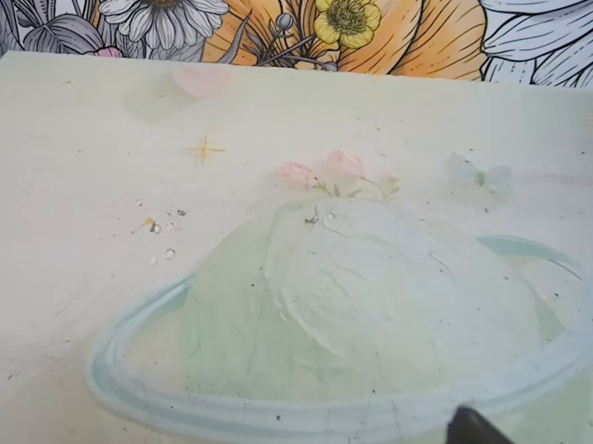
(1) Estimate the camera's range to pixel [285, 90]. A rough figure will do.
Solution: around 16 in
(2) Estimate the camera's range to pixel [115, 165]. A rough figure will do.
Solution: around 12 in
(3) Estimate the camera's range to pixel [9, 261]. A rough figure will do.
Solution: around 10 in
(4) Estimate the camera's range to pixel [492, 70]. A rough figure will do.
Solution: around 18 in
